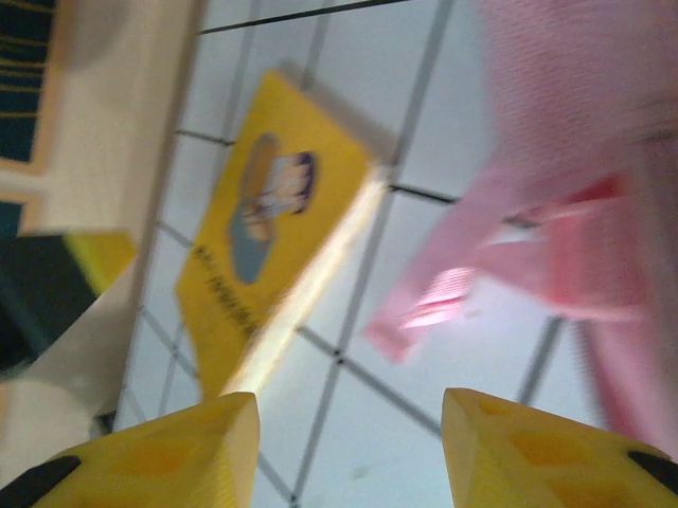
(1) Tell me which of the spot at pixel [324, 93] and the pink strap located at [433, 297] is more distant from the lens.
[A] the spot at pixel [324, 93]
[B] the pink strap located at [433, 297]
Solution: A
